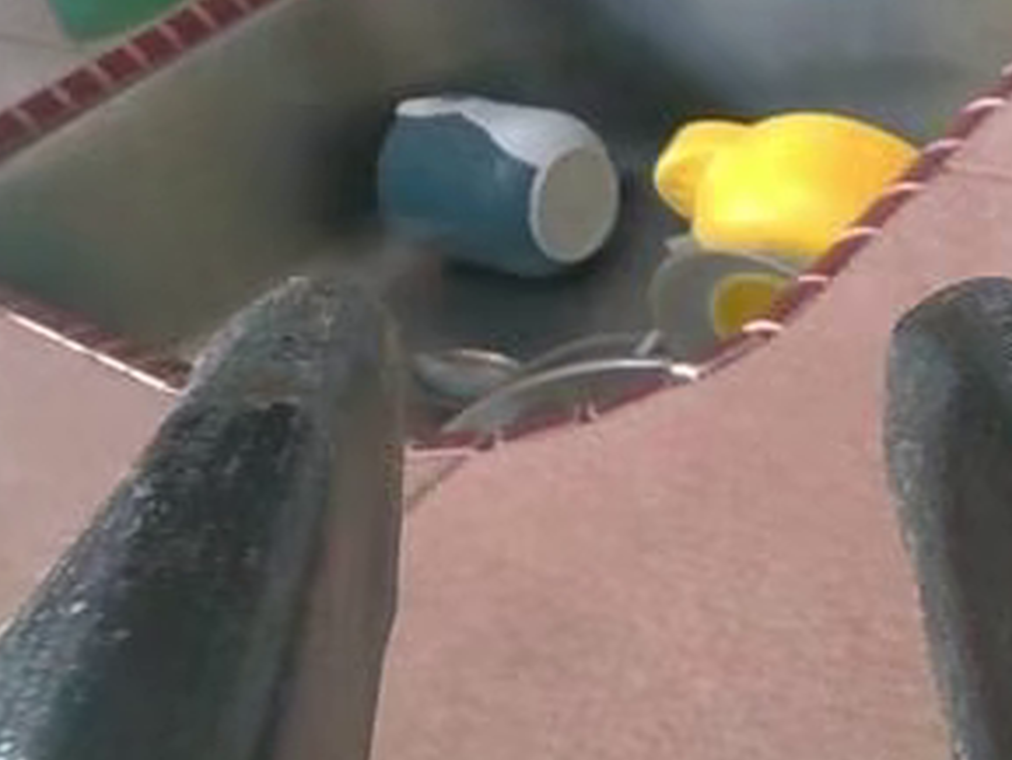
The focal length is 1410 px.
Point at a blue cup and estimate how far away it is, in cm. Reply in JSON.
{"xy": [509, 187], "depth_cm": 61.9}
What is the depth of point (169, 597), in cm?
6.4
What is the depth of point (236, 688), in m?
0.060
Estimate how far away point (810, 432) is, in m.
0.258
